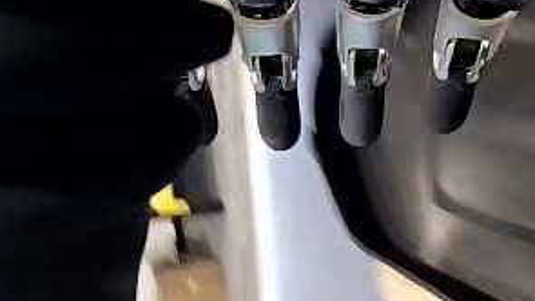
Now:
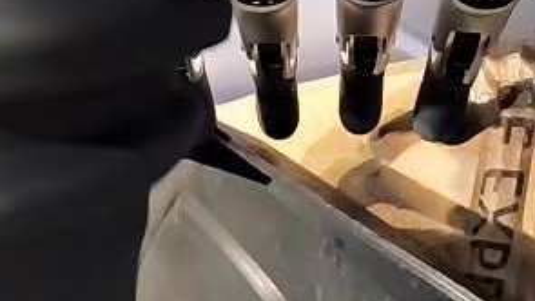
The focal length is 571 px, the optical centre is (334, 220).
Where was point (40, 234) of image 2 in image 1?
on the gripper
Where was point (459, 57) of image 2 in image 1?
on the gripper
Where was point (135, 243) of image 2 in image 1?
on the gripper
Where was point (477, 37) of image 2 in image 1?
on the gripper
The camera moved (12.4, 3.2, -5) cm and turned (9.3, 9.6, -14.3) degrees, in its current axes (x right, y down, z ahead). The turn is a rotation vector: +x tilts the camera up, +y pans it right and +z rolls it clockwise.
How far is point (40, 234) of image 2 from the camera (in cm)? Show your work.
Match in image 1: it moves with the camera, so can't triangulate
Depth ≈ 5.2 cm
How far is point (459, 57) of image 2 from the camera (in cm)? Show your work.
Match in image 1: it moves with the camera, so can't triangulate
Depth ≈ 13.6 cm
